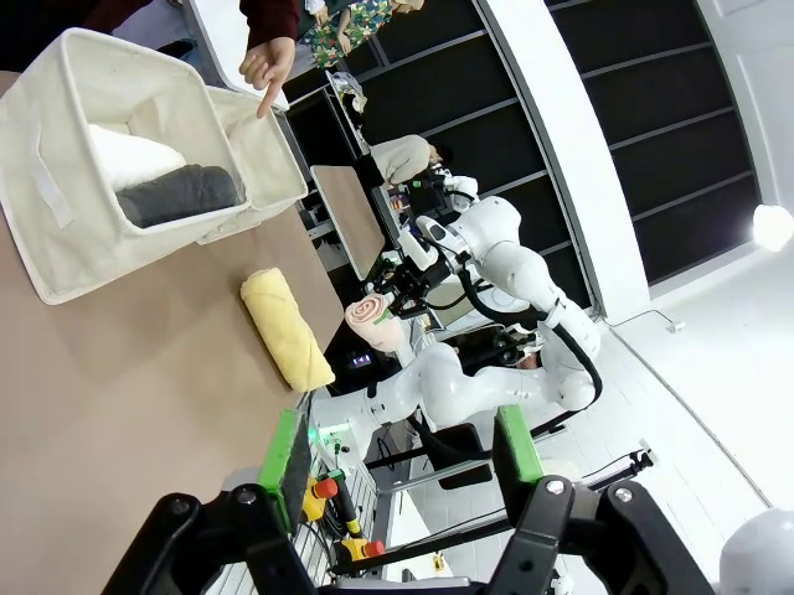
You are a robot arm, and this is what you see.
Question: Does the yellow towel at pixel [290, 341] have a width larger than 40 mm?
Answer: Yes.

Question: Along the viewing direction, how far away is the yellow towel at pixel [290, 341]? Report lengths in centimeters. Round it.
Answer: 71

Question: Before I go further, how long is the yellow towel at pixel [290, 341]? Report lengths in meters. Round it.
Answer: 0.21

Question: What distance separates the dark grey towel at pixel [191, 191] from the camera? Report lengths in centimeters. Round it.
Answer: 46

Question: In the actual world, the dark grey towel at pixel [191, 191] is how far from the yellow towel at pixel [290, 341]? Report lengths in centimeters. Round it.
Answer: 32

